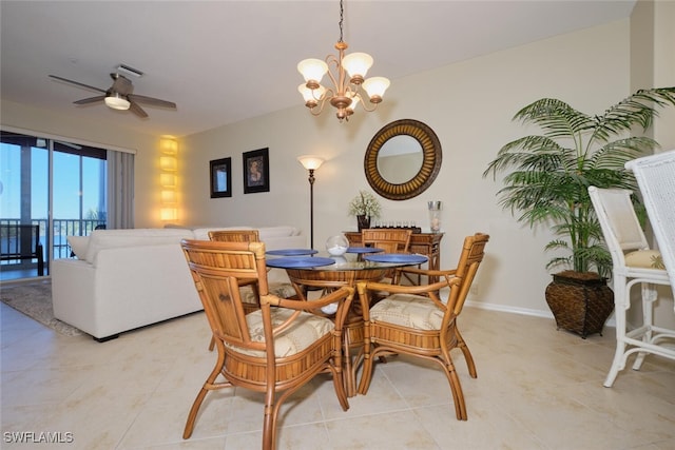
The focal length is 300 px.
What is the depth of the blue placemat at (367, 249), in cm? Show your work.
Edge pixels: (346, 250), (383, 250)
True span: about 27.1 cm
Apparent span = 383 - 346 = 37 px
Distance from the camera = focal length * true span / apparent span = 300 * 27.1 / 37 = 219.7 cm
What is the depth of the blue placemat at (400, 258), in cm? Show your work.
Edge pixels: (364, 256), (428, 259)
True span: about 38.4 cm
Apparent span = sqrt((428 - 364)^2 + (259 - 256)^2) = 64 px
Distance from the camera = focal length * true span / apparent span = 300 * 38.4 / 64 = 180.0 cm
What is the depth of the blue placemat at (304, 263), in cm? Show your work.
Edge pixels: (266, 262), (334, 262)
True span: about 38.0 cm
Apparent span = 334 - 266 = 68 px
Distance from the camera = focal length * true span / apparent span = 300 * 38.0 / 68 = 167.6 cm
